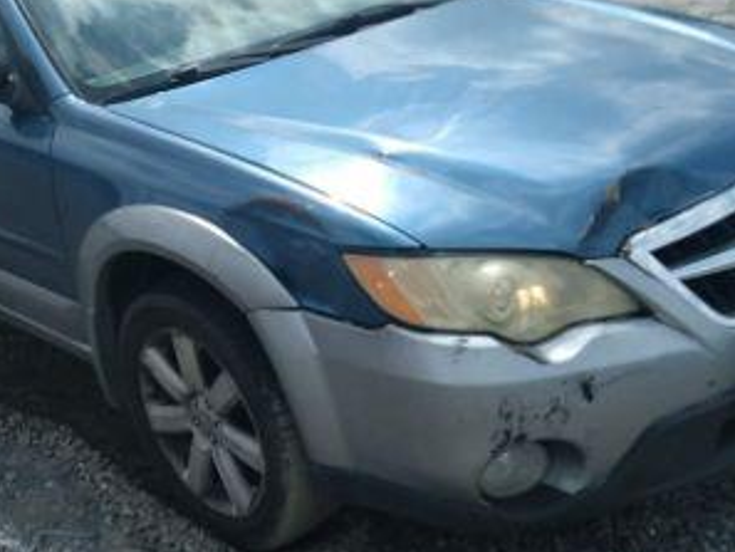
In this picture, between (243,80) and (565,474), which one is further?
(243,80)

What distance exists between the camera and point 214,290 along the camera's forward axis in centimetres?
333

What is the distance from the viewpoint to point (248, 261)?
3.14 m

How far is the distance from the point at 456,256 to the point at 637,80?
3.09 ft

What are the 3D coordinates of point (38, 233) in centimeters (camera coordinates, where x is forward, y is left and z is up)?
(393, 98, 13)

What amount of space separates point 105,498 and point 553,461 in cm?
156

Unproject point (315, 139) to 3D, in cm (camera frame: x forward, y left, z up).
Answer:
(332, 13, 34)

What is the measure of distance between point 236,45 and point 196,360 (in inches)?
41.0

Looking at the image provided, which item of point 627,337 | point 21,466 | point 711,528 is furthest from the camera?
point 21,466

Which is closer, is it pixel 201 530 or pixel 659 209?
pixel 659 209

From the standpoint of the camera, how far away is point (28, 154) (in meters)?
3.84

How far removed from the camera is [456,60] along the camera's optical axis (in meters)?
3.78

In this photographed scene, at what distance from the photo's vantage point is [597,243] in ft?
9.79

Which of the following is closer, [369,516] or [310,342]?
[310,342]

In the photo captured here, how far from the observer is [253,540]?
3507 millimetres

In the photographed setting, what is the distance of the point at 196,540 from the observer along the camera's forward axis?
3.71 meters

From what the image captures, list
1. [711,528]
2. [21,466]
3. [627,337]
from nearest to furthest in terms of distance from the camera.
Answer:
[627,337] < [711,528] < [21,466]

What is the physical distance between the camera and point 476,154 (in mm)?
3196

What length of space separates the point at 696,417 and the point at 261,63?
1604 millimetres

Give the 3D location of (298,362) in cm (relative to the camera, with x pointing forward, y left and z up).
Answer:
(310, 16, -20)

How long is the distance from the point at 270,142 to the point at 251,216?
0.25 metres

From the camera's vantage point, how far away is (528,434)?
9.60 feet

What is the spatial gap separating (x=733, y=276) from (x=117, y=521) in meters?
1.85
